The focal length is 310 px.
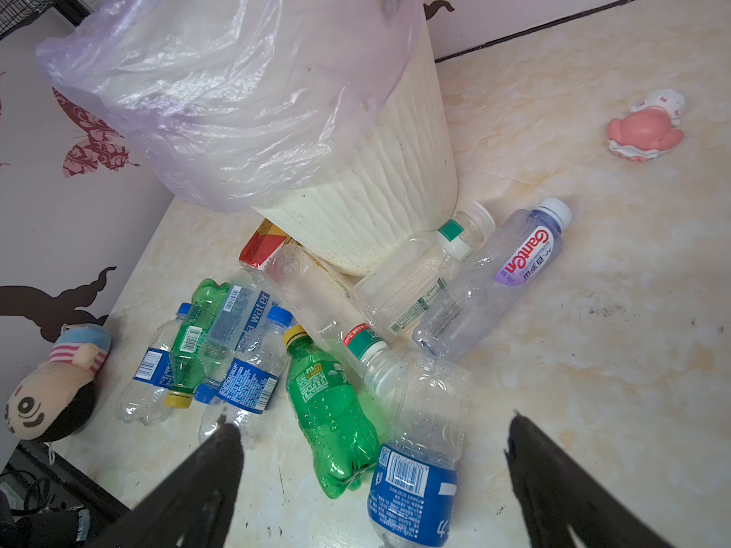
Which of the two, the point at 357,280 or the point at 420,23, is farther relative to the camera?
the point at 357,280

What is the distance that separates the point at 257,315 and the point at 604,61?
539mm

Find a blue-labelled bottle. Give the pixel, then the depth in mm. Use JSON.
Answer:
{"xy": [413, 474], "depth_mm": 231}

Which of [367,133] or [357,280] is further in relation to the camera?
[357,280]

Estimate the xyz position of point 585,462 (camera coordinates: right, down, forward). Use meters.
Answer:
(0.169, 0.135, 0.234)

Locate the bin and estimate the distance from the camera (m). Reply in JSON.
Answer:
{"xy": [375, 190], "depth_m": 0.265}

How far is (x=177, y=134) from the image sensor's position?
18.7 cm

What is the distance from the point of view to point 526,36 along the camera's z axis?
0.45 meters

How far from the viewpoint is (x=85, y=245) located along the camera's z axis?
678 millimetres

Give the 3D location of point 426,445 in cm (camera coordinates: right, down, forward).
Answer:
(4.7, 12.3, 23.9)

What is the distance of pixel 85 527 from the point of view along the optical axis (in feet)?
1.39

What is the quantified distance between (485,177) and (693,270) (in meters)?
0.21

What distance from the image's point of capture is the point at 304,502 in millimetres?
320

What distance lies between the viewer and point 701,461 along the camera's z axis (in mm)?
207

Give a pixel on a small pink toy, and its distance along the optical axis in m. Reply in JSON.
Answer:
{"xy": [643, 128], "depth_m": 0.284}

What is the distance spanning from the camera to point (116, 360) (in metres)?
0.58

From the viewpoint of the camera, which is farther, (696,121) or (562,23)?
(562,23)

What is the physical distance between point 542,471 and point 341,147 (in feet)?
0.63

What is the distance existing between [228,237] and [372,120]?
46.3cm

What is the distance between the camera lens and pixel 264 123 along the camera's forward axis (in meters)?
0.18
